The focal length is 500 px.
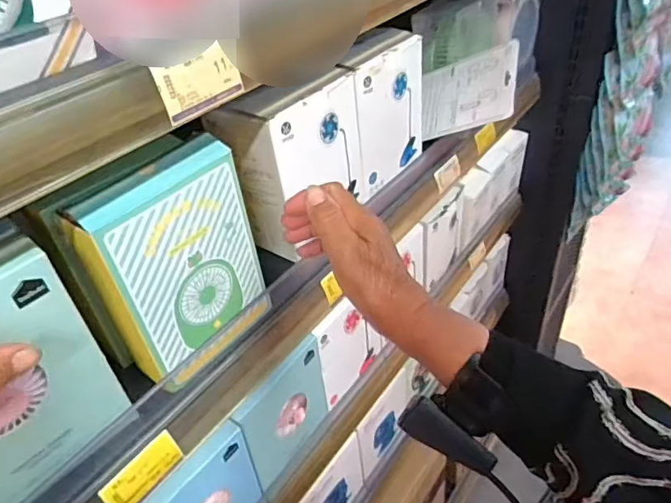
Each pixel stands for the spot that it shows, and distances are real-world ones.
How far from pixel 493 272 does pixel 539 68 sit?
45.0cm

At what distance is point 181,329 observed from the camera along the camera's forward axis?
419 mm

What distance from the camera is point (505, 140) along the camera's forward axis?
100.1 cm

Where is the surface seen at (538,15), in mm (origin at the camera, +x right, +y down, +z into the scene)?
(367, -429, 903)

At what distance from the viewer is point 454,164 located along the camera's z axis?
734 mm

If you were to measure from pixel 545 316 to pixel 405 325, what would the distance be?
1.072 m

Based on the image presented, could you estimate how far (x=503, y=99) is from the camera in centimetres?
64.1

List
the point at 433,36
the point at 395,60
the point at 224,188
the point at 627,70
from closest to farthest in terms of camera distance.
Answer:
the point at 224,188 → the point at 395,60 → the point at 433,36 → the point at 627,70

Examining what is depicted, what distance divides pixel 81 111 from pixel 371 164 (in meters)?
0.381

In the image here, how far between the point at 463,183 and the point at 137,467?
667mm

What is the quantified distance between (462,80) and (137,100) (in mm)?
525

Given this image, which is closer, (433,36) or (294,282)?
(294,282)

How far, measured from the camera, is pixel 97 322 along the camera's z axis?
16.68 inches

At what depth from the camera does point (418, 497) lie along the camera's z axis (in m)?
1.086

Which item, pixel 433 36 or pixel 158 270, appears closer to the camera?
pixel 158 270

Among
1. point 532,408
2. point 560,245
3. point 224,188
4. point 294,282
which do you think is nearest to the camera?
point 532,408

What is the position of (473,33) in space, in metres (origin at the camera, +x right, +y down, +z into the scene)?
(0.209, -0.332, 0.754)

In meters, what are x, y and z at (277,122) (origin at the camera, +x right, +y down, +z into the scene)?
(-0.054, -0.121, 0.461)

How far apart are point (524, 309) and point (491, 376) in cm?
101.0

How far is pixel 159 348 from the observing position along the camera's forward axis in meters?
0.408

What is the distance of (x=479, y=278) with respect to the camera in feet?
3.578

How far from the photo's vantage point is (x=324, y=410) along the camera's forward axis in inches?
26.96
